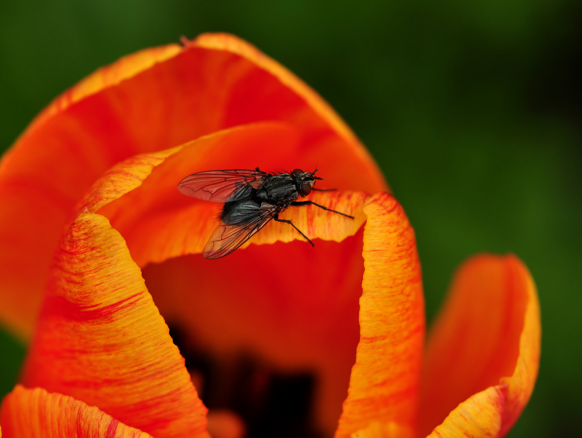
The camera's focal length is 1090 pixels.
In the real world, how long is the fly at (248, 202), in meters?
0.012
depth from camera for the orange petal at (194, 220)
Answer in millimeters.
84
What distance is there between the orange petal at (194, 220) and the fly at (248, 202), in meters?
0.009
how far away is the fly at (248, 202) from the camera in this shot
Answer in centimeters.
9.2
